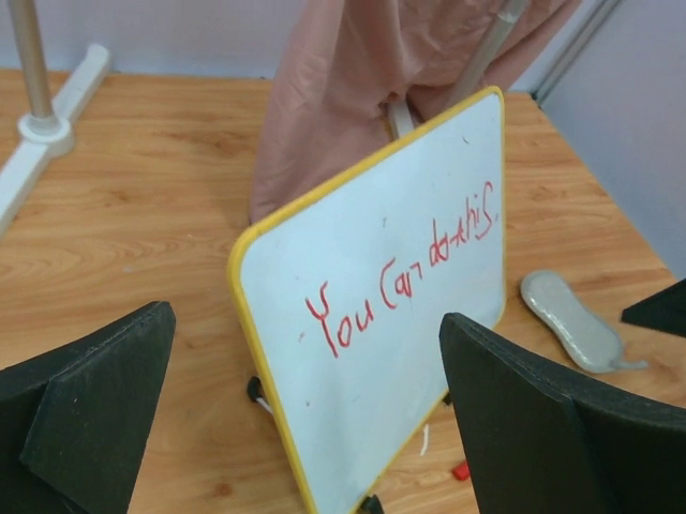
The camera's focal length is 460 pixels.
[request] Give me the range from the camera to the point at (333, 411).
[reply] 13 inches.
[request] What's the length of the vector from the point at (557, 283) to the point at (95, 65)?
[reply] 28 inches.
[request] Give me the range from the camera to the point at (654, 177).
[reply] 34 inches.
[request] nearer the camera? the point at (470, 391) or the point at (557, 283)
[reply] The point at (470, 391).
